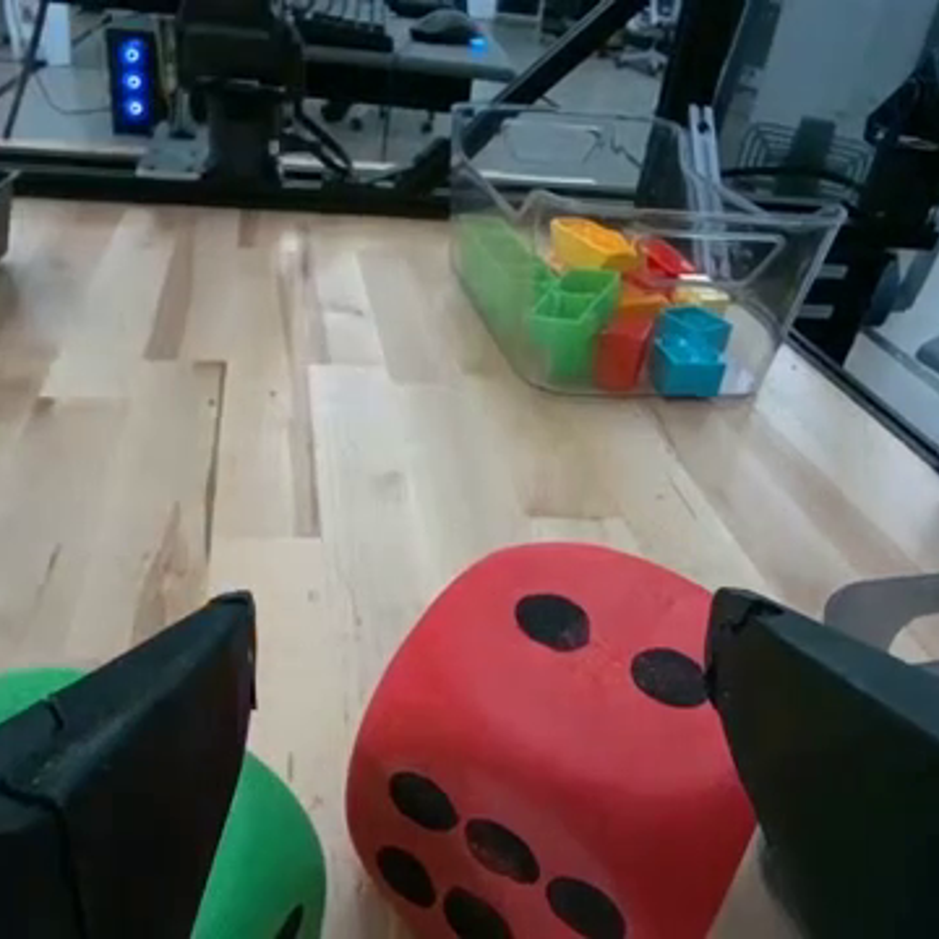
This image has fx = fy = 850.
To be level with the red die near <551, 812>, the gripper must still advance 2.9 cm.
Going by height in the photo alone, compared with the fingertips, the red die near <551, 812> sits lower.
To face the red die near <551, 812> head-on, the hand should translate 1.6 cm to the right and 5.6 cm down.
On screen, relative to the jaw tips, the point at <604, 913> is lower.
